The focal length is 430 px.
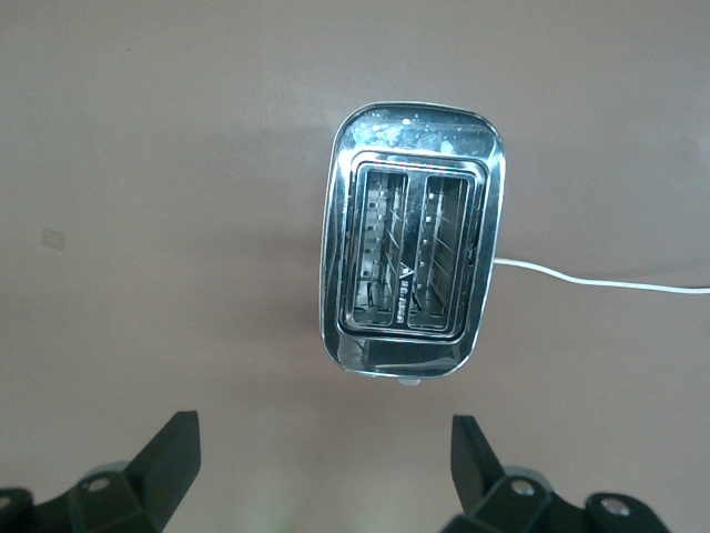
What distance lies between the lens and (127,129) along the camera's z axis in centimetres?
53.0

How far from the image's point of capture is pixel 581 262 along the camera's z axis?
0.571 m

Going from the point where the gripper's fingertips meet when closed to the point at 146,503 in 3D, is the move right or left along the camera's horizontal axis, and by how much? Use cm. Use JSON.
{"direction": "left", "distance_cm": 4.7}

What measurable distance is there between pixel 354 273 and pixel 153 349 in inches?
14.33

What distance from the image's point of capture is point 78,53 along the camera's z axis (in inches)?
20.14

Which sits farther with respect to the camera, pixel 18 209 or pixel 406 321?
pixel 18 209

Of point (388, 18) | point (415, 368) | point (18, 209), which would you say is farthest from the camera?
point (18, 209)

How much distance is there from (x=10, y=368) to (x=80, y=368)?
0.098 metres

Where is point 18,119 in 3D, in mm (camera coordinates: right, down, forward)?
(-421, -184, 527)

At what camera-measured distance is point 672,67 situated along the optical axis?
20.36 inches

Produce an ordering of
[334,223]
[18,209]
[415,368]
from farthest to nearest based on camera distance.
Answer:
[18,209] > [415,368] > [334,223]

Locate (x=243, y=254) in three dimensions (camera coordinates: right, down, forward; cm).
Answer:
(-15.0, -1.8, 56.6)

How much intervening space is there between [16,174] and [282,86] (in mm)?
359

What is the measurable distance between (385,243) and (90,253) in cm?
39.5

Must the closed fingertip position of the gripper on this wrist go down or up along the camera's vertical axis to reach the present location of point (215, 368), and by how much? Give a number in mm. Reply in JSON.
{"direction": "down", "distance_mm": 80}

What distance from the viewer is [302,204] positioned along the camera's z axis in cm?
55.2

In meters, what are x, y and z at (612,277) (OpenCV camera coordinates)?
(0.344, 0.012, 0.575)

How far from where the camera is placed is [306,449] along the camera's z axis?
2.070ft

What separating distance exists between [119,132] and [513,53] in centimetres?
49.3

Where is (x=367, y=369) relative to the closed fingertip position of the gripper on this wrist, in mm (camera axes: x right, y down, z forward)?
(20, 36, 244)

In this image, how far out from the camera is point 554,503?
0.102m

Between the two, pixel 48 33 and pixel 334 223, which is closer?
pixel 334 223

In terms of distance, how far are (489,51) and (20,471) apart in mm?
877

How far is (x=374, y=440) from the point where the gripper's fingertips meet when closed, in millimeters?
504

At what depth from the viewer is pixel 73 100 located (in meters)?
0.523

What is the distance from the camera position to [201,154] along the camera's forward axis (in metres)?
0.537

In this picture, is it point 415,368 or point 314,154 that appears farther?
point 314,154
